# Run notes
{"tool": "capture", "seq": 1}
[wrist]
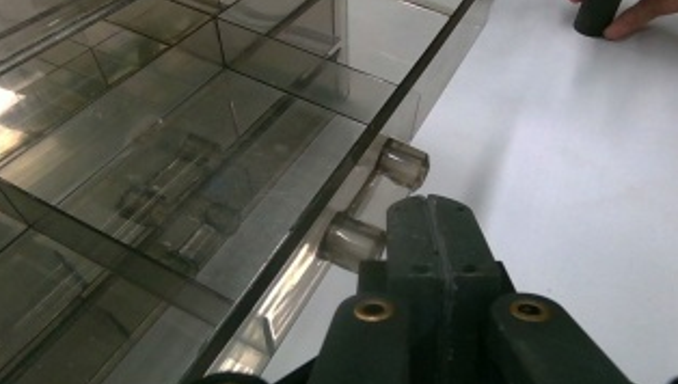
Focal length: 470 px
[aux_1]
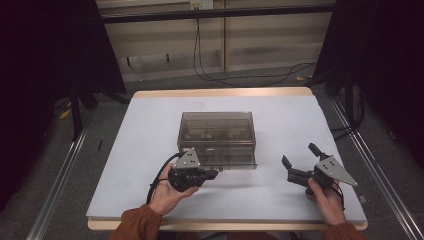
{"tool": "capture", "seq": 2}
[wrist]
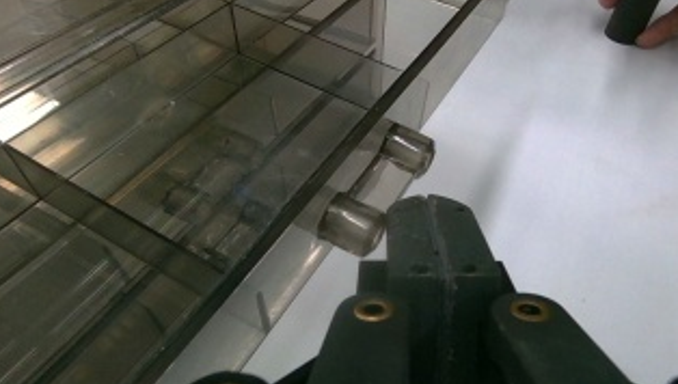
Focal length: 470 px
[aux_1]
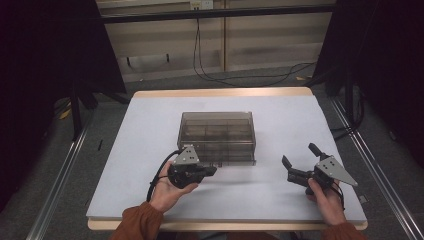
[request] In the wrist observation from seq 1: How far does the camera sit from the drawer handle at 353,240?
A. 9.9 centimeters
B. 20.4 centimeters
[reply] A
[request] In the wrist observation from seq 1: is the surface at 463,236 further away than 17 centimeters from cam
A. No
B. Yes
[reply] A
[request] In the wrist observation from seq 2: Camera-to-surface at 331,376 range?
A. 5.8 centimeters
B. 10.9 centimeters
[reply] A
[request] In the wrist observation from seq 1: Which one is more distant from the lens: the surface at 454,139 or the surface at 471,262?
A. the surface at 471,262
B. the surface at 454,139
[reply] B
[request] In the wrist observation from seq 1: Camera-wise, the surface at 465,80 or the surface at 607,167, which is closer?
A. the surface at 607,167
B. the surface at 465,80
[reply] A
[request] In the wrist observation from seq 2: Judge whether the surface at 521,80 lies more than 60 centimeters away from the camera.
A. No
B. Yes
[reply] A
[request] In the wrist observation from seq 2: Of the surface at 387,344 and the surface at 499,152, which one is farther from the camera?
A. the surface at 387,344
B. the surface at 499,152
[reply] B
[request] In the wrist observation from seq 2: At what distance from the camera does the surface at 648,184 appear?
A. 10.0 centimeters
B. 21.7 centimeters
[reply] B
